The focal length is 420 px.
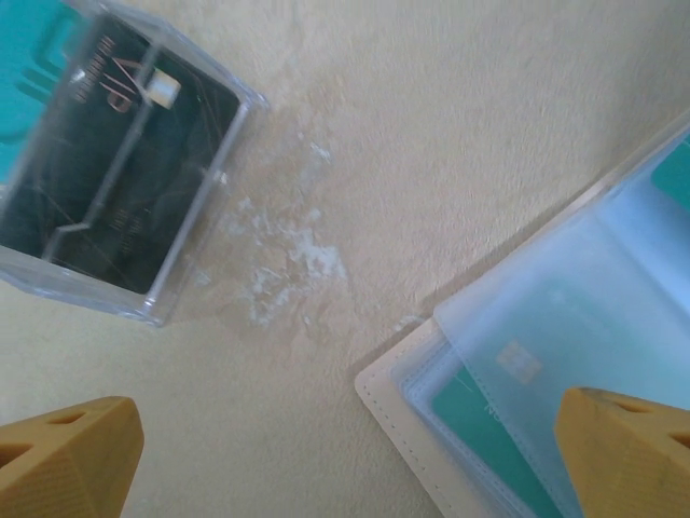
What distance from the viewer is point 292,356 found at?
0.501 feet

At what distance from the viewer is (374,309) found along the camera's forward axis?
0.147 metres

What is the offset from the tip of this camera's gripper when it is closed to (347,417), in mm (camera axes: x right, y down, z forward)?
(2, 20, 48)

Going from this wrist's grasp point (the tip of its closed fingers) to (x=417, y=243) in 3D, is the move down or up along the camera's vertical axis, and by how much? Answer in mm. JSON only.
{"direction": "up", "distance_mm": 39}

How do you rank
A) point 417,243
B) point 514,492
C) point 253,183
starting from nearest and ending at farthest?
1. point 514,492
2. point 417,243
3. point 253,183

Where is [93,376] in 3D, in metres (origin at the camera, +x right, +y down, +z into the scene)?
(-0.107, 0.052, 0.179)

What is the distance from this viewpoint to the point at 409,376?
13.8 centimetres

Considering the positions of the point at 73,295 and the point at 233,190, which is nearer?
the point at 73,295

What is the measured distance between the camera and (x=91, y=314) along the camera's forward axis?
0.613 feet

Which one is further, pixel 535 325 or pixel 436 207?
pixel 436 207

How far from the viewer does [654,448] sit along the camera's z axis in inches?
2.56

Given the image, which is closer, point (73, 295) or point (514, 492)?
point (514, 492)

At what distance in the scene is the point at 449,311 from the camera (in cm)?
13.9

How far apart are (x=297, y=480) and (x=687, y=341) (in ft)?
0.411

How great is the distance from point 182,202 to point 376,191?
7.7cm

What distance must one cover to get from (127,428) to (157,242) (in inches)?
3.52

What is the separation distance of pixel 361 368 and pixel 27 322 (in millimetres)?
166

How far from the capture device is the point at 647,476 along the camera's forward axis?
0.067 m

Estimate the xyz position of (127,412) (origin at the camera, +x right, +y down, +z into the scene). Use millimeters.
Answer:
(-46, 34, 90)

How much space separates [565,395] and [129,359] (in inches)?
6.37

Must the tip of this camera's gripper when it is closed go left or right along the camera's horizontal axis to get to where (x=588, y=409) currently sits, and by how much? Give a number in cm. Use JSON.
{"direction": "right", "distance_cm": 4.8}

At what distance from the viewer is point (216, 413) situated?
0.158 meters

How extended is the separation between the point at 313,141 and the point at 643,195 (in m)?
0.115

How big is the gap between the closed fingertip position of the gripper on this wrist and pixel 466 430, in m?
0.048

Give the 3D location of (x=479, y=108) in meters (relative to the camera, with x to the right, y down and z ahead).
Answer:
(0.050, -0.053, 0.150)

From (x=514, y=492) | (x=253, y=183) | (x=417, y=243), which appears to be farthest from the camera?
(x=253, y=183)

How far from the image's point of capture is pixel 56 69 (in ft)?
0.520
